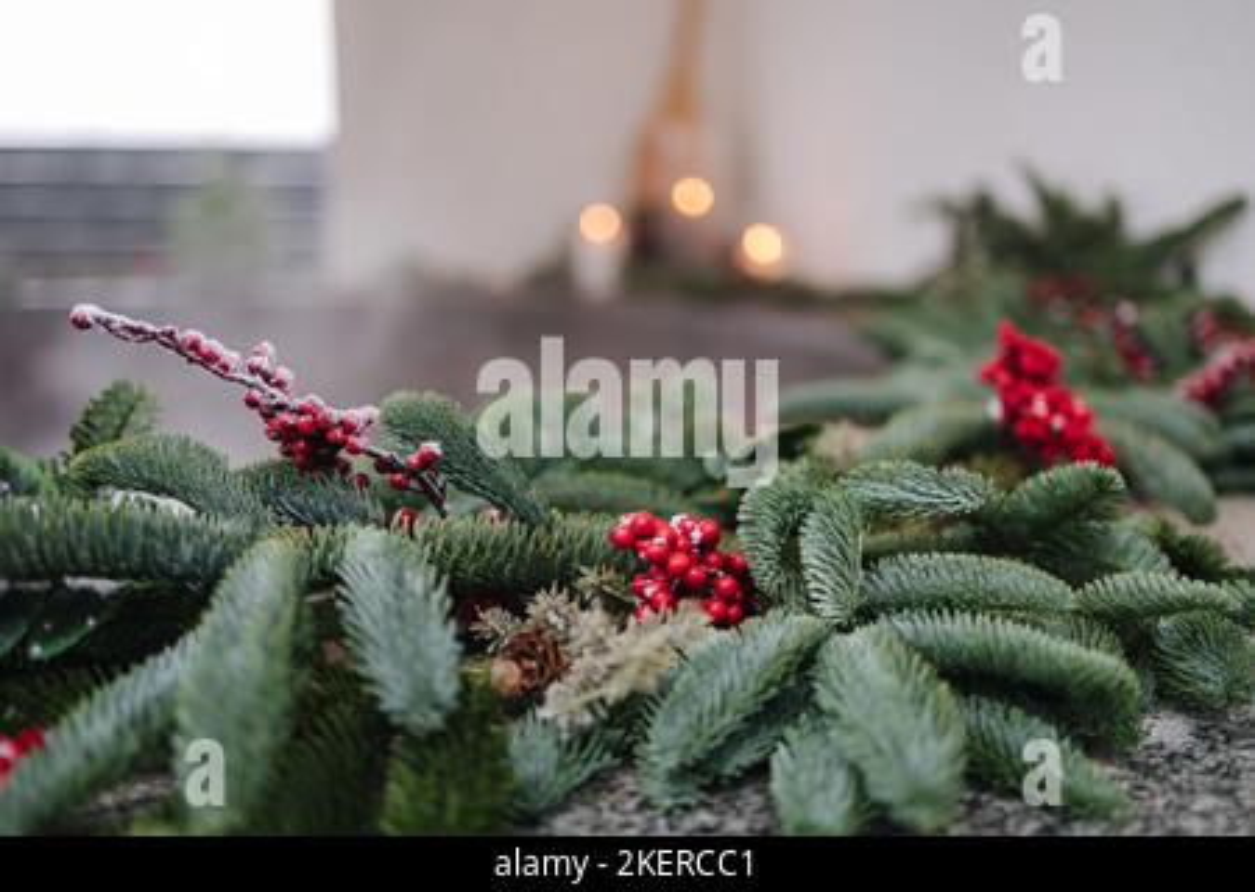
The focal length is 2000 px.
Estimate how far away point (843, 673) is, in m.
0.657
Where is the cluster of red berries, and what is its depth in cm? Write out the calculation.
Position in the image: (283, 408)
Opposite edges: (79, 305), (442, 491)
Size in the image = sqrt((442 - 79)^2 + (491 - 305)^2) = 408 px
True size: about 15.1 cm
Depth = focal length * true size / size in the image = 2000 * 15.1 / 408 = 74.0 cm
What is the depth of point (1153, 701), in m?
0.738
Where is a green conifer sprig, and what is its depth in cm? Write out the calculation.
Position in the image: (244, 681)
Opposite edges: (216, 832), (269, 542)
Size in the image = sqrt((269 - 216)^2 + (832 - 542)^2) = 295 px
True size: about 8.9 cm
Depth = focal length * true size / size in the image = 2000 * 8.9 / 295 = 60.3 cm
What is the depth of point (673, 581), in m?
0.737
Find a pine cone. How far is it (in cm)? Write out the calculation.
Position in the image: (528, 664)
Opposite edges: (492, 681), (559, 648)
Size in the image = sqrt((559 - 492)^2 + (681 - 648)^2) = 75 px
True size: about 2.6 cm
Depth = focal length * true size / size in the image = 2000 * 2.6 / 75 = 69.3 cm
